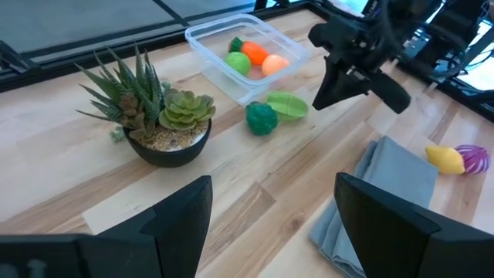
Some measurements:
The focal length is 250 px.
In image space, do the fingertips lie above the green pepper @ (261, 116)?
No.
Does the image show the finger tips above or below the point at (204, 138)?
In the image, the finger tips are below the point at (204, 138).
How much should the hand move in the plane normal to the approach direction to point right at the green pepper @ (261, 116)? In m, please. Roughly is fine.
The gripper should go 0.01 m to the right and 0.04 m down.
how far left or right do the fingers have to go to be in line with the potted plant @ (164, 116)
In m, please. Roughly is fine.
0.11 m to the left.
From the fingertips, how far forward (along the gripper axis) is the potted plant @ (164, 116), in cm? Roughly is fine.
About 18 cm.
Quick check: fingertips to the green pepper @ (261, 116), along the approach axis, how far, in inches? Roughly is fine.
10 in ahead.
